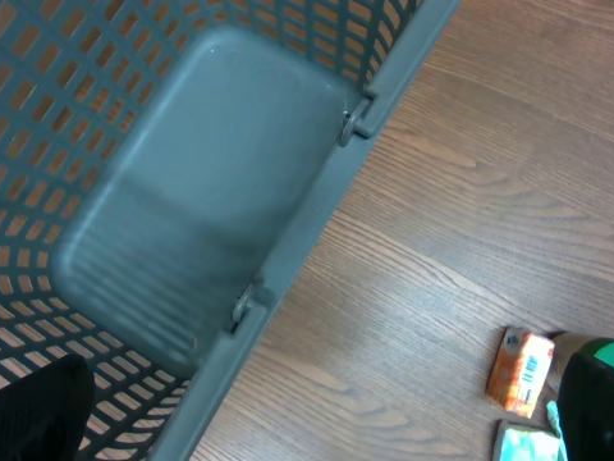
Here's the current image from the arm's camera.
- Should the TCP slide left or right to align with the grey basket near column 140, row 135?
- I'm going with left.
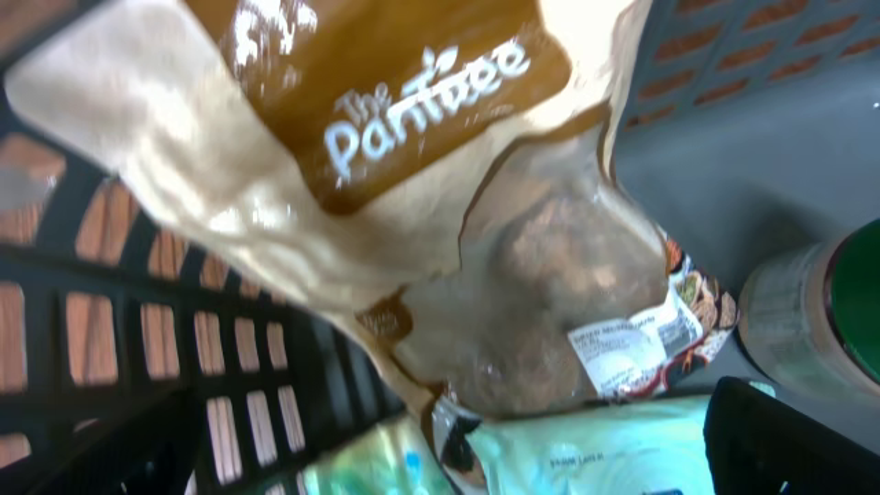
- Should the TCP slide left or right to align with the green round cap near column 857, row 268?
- I'm going with right.
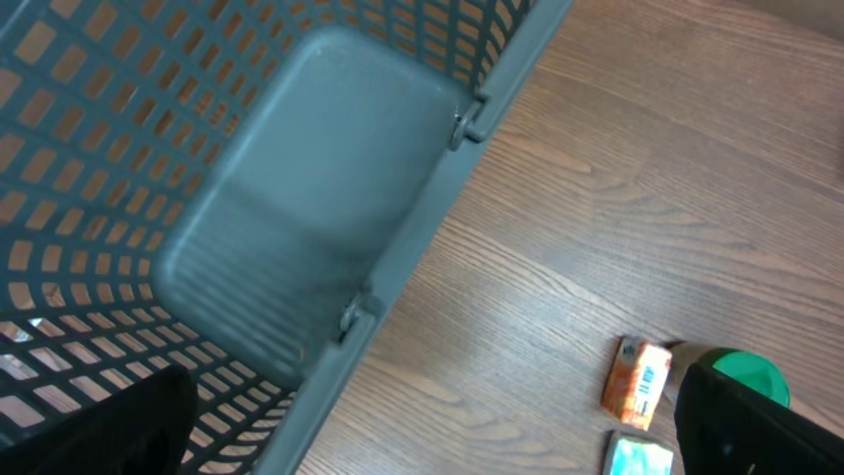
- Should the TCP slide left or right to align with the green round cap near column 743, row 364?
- I'm going with right.
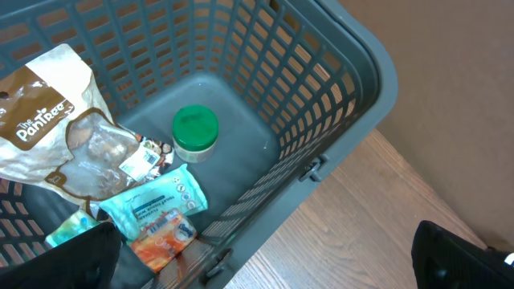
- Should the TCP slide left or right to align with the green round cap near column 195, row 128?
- I'm going with left.
